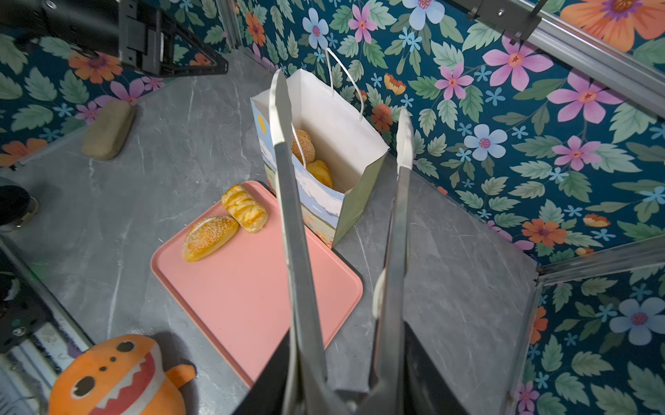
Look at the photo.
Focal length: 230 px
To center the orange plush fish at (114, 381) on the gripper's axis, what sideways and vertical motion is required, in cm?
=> 32.5 cm left, 27.1 cm down.
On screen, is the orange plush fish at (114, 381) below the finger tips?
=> Yes.
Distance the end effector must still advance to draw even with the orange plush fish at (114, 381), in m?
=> 0.127 m.
